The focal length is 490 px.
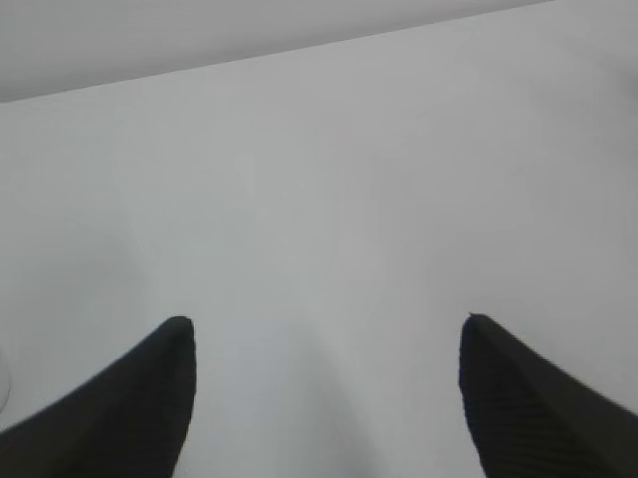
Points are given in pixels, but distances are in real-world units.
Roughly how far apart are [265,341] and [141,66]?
0.995ft

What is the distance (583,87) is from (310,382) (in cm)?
34.1

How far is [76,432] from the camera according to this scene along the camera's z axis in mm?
69

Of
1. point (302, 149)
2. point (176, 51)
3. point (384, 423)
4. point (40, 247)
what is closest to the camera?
point (384, 423)

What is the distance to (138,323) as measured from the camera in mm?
216

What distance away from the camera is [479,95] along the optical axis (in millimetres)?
383

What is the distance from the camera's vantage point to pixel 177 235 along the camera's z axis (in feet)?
0.85

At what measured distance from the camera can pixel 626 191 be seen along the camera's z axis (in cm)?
29.0

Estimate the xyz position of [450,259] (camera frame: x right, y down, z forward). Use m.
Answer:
(0.066, 0.018, 0.246)

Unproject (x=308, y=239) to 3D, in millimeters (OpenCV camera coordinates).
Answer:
(-6, 9, 257)

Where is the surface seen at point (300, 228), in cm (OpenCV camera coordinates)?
(-1.0, 0.3, 26.3)

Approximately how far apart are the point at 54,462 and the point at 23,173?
0.28m

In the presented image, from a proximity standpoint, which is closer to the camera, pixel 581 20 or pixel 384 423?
pixel 384 423

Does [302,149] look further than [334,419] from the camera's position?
Yes

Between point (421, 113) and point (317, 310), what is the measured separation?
0.655 ft

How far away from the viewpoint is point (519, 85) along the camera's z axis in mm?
397

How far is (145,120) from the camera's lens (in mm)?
346

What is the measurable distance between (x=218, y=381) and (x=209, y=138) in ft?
0.61

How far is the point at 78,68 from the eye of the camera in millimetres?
394

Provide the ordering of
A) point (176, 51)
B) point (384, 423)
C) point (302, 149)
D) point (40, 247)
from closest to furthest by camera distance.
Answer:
1. point (384, 423)
2. point (40, 247)
3. point (302, 149)
4. point (176, 51)

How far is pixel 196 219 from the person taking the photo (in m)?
0.27

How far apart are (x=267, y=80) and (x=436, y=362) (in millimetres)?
278

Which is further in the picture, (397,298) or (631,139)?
(631,139)
